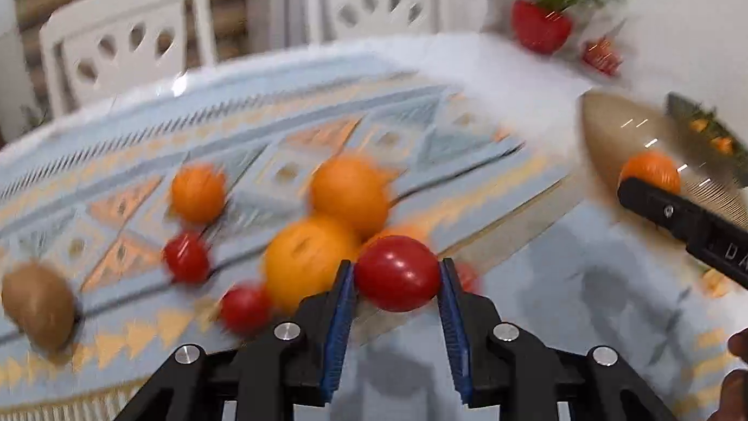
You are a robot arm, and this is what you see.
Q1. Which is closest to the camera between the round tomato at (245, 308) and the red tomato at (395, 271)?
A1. red tomato

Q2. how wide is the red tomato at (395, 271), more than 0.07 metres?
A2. No.

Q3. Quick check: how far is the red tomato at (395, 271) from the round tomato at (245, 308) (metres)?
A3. 0.101

